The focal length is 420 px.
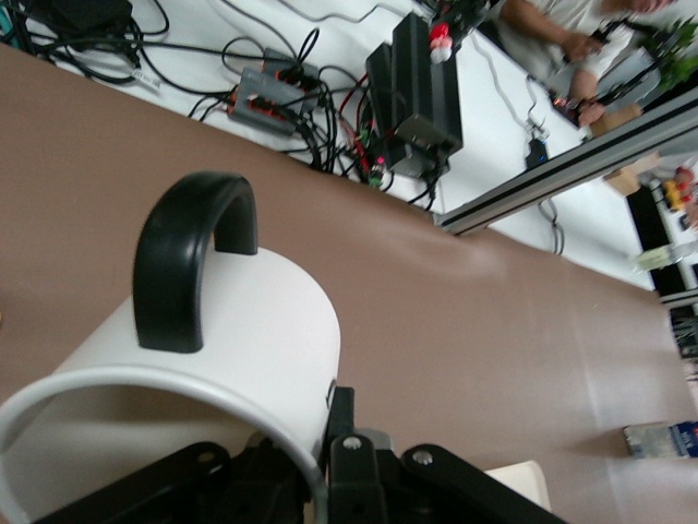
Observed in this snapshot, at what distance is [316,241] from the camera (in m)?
0.587

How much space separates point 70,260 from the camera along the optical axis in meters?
0.391

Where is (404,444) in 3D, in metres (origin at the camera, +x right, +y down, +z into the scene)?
(0.070, 0.241, 0.571)

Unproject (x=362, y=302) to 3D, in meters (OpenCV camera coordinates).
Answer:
(0.014, 0.052, 0.604)

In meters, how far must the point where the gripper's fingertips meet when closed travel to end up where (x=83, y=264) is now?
0.344

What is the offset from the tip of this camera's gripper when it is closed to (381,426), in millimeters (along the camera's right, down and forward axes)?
(48, 148, 392)

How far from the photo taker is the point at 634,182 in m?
1.659

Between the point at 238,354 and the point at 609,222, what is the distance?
162.7 centimetres

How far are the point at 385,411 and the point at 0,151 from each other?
20.05 inches

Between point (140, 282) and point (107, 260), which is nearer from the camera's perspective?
point (140, 282)

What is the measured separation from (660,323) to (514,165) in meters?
0.857

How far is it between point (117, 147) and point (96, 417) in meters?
0.393

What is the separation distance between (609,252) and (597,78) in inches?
30.97

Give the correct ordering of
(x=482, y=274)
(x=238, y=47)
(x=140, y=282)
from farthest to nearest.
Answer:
(x=482, y=274) > (x=238, y=47) > (x=140, y=282)

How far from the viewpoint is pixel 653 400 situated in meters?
1.182

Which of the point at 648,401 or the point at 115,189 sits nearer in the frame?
the point at 115,189

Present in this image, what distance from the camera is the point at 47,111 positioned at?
0.419 metres

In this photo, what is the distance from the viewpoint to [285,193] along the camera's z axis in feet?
1.897

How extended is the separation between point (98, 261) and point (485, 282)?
65.8 centimetres

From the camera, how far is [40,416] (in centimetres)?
12.2

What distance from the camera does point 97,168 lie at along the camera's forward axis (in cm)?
43.3

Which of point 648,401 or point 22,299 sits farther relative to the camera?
point 648,401

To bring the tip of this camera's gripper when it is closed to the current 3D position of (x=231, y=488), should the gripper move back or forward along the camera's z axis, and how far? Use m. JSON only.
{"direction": "back", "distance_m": 0.070}

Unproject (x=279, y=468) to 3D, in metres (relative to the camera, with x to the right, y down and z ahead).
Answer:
(-0.019, 0.052, 0.109)

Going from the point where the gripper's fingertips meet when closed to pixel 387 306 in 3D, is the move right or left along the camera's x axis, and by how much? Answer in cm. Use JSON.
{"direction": "right", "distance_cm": 6.3}

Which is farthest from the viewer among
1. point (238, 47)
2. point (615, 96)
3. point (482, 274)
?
point (615, 96)

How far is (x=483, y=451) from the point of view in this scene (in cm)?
66.8
